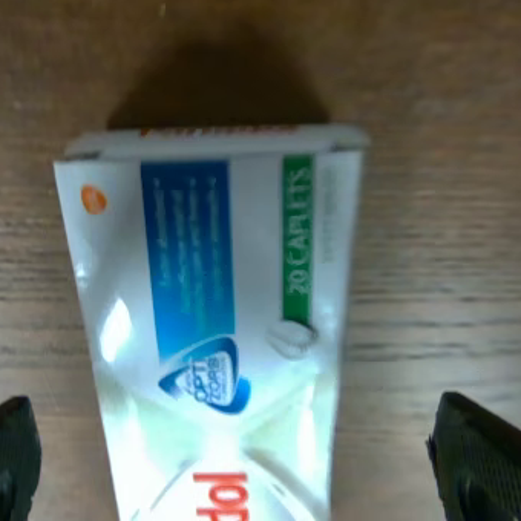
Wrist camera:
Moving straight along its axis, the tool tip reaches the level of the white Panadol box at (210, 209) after 0.6 cm.
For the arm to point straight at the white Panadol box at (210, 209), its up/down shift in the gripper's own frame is 4.1 cm up.
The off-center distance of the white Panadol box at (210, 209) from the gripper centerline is 0.4 cm left.
